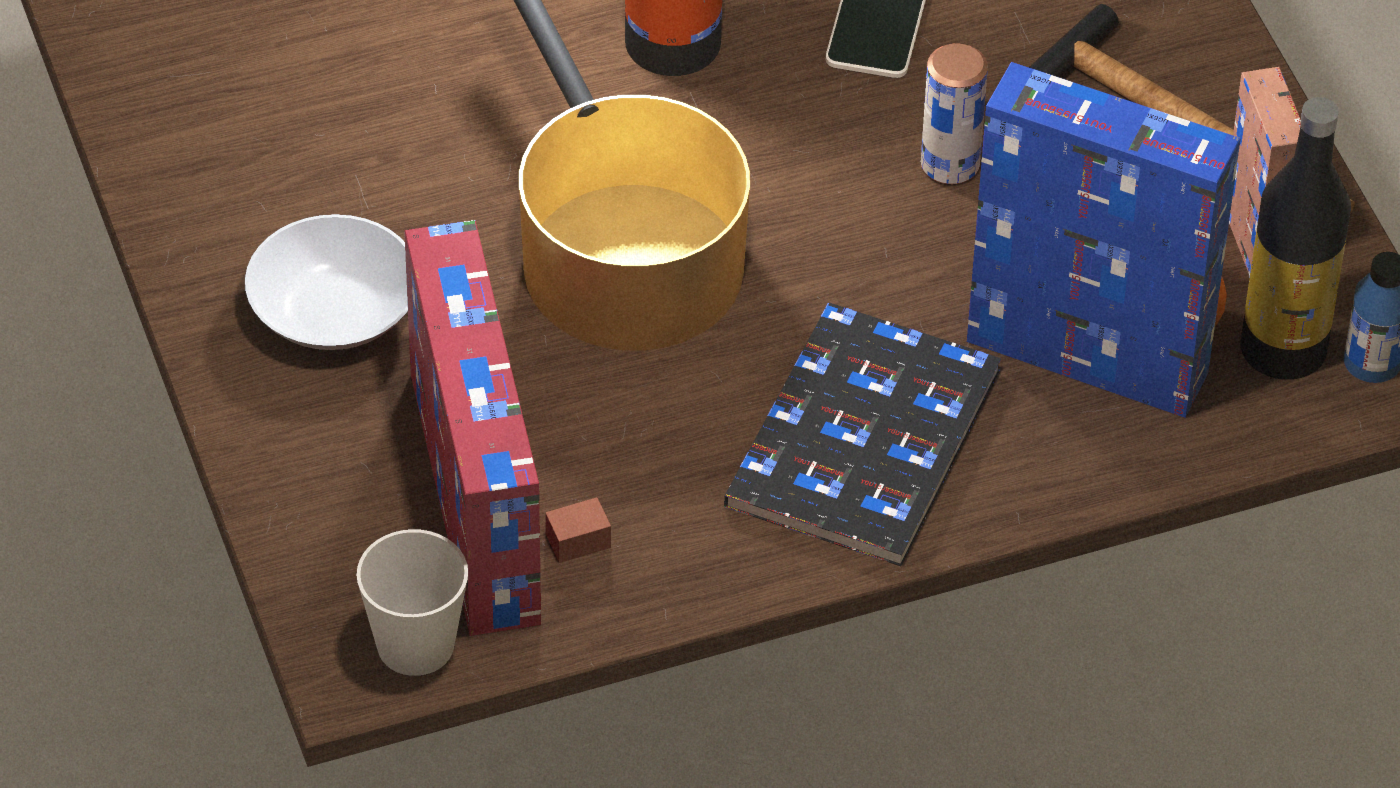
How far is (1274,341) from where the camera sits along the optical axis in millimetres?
4473

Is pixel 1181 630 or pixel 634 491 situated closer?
pixel 634 491

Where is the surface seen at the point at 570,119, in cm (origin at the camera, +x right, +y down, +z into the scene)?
(-11.3, -24.0, 454.8)

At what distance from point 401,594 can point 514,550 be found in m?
0.12

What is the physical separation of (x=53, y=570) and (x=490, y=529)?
120.6cm

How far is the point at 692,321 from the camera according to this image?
4.51 m

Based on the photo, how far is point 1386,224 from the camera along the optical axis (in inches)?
222.15

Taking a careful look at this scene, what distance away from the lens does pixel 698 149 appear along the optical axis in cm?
457.6

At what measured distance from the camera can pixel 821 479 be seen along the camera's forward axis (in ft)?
14.46

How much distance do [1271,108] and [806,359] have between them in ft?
1.49

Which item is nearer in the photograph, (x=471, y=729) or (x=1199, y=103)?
(x=1199, y=103)

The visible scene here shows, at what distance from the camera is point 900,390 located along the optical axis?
4.47 metres

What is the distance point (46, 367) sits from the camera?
17.996 feet

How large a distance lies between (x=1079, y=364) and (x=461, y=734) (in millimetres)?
971

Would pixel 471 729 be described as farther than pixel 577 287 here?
Yes

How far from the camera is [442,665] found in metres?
4.29

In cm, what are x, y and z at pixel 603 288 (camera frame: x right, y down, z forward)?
(-8.3, -9.0, 445.6)
